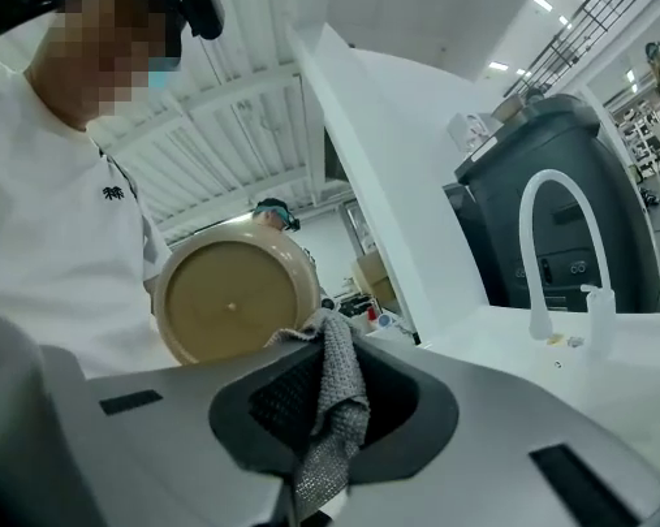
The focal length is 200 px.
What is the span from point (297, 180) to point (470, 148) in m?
2.688

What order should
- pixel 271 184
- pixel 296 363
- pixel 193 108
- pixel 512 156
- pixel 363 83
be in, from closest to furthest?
pixel 296 363 < pixel 512 156 < pixel 363 83 < pixel 193 108 < pixel 271 184

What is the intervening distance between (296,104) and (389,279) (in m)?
1.983

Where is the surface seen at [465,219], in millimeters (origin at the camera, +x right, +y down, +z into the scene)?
(756, -233, 934)

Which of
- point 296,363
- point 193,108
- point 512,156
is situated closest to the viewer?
point 296,363

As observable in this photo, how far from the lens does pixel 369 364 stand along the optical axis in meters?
0.082

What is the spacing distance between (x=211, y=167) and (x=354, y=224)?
2.045m

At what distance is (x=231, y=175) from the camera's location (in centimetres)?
237.6

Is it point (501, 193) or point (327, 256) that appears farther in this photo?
point (327, 256)

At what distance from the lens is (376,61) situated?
1.712 meters

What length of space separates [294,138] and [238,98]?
1.016 metres

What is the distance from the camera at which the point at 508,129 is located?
351 mm

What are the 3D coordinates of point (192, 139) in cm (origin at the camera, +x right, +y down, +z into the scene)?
(-147.4, -124.7, 158.3)

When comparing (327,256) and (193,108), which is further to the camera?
(327,256)

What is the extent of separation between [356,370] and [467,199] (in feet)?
4.069

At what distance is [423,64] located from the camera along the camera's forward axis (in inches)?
68.30

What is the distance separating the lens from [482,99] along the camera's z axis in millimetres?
1686

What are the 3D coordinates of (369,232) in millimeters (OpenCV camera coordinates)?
(511, -406, 2502)

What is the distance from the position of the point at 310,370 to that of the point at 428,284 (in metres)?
0.636

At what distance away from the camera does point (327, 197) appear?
3.553 m

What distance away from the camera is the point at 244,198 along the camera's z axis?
9.180ft

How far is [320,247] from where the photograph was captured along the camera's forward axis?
355.3cm

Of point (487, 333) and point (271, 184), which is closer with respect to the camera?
point (487, 333)
